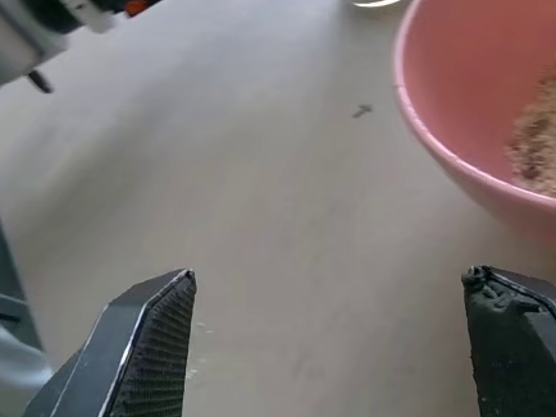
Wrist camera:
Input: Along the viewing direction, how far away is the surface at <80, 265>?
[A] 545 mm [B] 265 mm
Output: B
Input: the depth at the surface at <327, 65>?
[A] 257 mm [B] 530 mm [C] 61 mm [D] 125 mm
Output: A
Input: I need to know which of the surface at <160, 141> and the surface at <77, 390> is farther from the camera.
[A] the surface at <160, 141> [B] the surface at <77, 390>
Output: A
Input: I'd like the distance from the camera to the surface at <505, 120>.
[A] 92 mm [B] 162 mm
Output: B
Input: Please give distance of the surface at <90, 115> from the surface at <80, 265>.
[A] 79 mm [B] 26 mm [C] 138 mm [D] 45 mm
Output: C
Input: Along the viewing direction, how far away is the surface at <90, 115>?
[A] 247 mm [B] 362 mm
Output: B
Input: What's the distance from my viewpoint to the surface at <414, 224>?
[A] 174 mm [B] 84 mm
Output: A
